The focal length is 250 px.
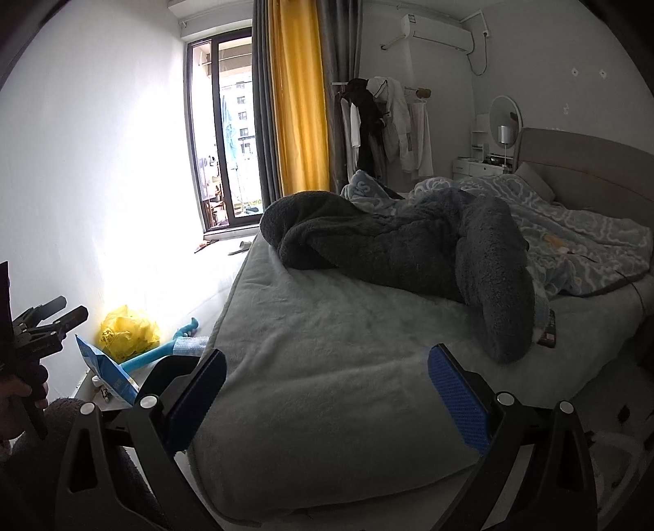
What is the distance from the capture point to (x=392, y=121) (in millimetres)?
1797

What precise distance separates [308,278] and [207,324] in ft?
2.76

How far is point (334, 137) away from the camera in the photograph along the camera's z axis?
6.177 feet

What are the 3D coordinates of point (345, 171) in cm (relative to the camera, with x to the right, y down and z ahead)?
(16.2, -88.9, 201.4)

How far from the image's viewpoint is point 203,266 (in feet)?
6.04

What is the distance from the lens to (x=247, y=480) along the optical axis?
0.19 meters

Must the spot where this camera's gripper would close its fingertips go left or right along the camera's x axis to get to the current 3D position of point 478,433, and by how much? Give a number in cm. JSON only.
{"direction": "right", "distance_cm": 4.9}

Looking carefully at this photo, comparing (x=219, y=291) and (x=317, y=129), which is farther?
(x=317, y=129)

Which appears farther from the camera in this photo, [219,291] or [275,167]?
[275,167]

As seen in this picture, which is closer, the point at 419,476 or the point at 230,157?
the point at 419,476

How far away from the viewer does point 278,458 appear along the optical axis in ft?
0.69

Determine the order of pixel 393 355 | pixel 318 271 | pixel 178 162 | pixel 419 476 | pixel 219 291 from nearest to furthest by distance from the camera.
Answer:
1. pixel 419 476
2. pixel 393 355
3. pixel 318 271
4. pixel 219 291
5. pixel 178 162

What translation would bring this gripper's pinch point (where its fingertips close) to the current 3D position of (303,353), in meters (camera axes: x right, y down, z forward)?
(-0.035, 0.074, 0.217)

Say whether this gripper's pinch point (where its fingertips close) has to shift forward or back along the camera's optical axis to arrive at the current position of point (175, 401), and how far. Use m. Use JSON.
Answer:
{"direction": "back", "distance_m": 0.063}

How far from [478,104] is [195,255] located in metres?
3.29

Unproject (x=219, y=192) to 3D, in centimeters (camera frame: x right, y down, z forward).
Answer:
(-114.3, -88.9, 241.9)

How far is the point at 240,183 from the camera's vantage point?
2.39 meters

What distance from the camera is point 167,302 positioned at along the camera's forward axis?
1376 mm

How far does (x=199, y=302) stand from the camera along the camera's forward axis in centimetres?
134.8

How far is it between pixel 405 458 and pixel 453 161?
9.032ft

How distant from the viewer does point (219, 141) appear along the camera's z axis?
211.4 centimetres

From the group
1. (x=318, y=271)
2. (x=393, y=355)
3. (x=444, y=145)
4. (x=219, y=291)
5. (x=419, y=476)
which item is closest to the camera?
(x=419, y=476)

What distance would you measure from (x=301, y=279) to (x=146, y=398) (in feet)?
1.69

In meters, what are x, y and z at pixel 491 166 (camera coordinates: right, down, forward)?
(1.456, -0.963, 1.722)

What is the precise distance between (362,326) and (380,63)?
8.428 ft

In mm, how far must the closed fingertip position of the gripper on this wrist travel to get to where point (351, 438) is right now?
176

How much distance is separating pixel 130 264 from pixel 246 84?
203.3 centimetres
